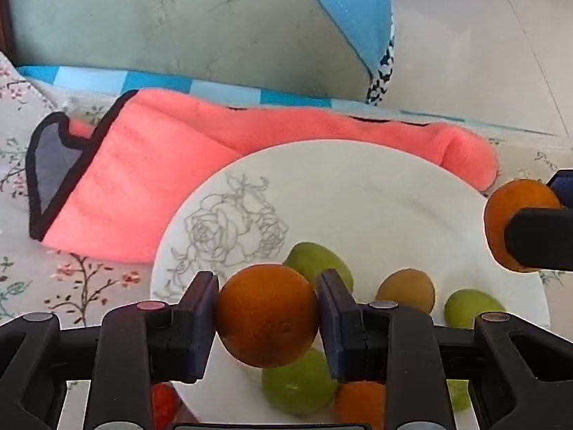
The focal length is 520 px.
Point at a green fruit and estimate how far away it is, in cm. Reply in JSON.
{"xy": [299, 388], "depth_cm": 19.4}
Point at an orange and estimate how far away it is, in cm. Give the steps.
Position in the image: (269, 307)
Edge pixels: (267, 264), (267, 367)
Size in the image = 367 - 264 = 103 px
Actual size ≈ 2.8 cm
Distance = focal length × actual size / size in the image = 520 × 2.8 / 103 = 14.1 cm
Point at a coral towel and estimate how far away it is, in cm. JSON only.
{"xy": [106, 193], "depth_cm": 27.0}
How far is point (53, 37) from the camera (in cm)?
41.3
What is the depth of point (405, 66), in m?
1.131
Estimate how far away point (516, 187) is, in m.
0.158
